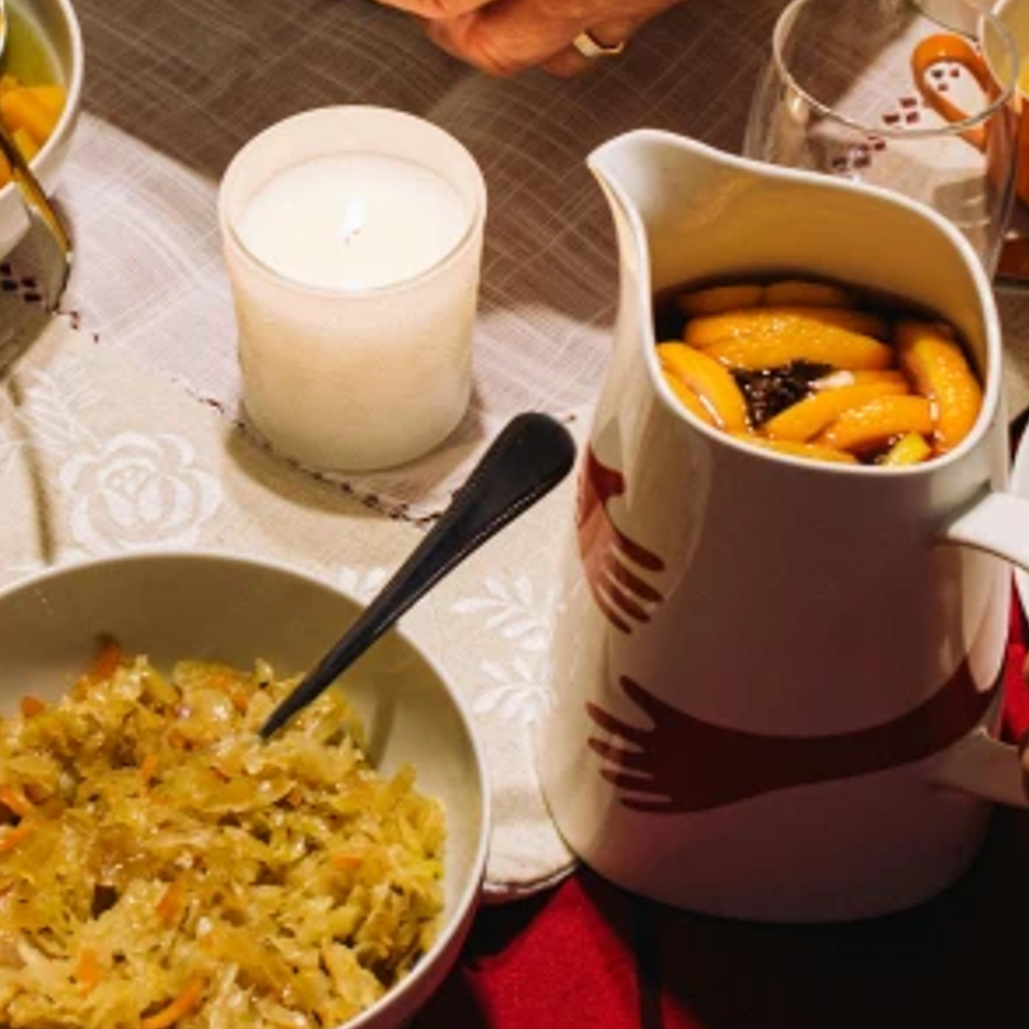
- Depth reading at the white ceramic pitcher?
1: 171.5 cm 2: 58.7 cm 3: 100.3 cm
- 3
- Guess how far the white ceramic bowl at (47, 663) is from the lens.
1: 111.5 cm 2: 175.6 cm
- 1
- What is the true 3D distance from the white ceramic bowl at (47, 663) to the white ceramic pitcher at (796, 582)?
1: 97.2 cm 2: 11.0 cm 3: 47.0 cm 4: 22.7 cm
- 4
